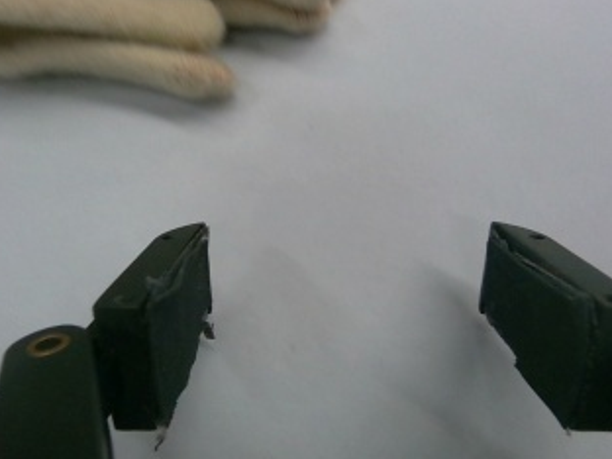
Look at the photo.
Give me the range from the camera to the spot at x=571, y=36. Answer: 17.5 cm
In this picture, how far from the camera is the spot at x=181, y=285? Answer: 7.6 cm
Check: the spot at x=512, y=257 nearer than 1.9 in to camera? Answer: no
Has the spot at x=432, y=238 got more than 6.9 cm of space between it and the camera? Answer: yes
